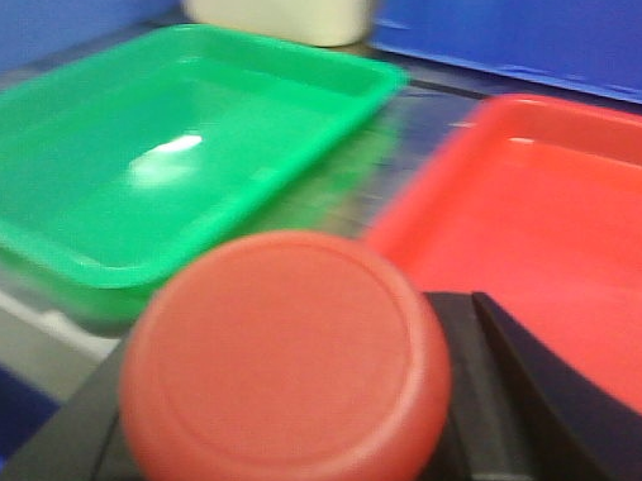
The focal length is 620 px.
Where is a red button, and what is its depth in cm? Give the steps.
Position in the image: (286, 368)
Edge pixels: (123, 363), (448, 363)
Size in pixels = 448 - 123 = 325 px
Actual size: about 3.9 cm
Distance = focal length * actual size / size in pixels = 620 * 3.9 / 325 = 7.4 cm
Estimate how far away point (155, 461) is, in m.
0.07
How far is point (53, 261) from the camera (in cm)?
32.0
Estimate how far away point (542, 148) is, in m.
0.47
